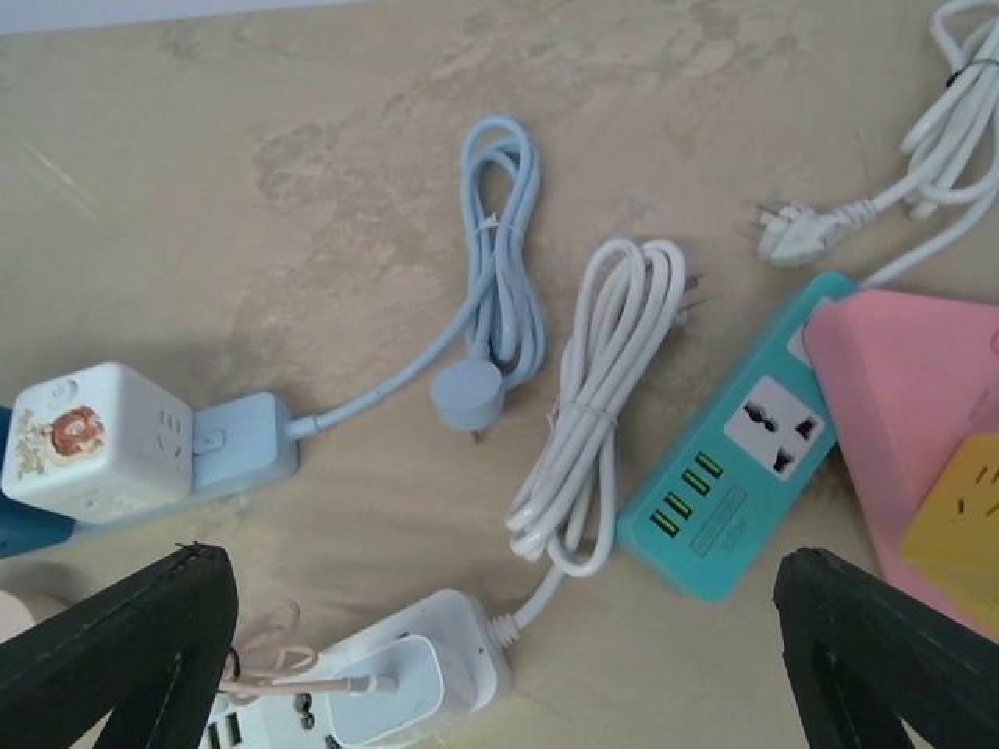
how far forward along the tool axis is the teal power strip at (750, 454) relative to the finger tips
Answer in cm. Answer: approximately 14.5 centimeters
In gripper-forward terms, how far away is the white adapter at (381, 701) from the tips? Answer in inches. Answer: approximately 2.6 inches
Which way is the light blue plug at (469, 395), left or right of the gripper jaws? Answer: left
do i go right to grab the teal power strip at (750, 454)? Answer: yep
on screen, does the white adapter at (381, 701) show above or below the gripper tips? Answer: below
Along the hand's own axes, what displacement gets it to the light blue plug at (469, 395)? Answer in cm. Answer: 1.8 centimeters to the left, 6.9 centimeters down and 19.0 centimeters forward
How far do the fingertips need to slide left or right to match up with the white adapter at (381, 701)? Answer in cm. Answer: 4.2 centimeters to the left
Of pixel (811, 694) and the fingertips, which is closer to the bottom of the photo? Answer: pixel (811, 694)
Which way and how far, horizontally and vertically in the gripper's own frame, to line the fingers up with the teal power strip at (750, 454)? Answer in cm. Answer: 10.3 centimeters to the right and 7.3 centimeters down
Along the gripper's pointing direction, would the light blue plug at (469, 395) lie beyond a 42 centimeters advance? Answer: nope
